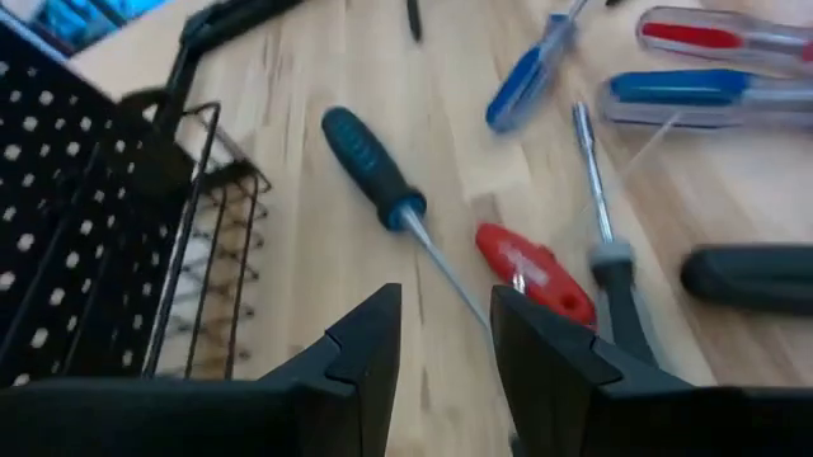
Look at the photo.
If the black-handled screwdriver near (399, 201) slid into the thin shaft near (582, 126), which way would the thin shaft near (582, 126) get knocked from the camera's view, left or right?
right

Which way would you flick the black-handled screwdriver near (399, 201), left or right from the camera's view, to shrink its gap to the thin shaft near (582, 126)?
right

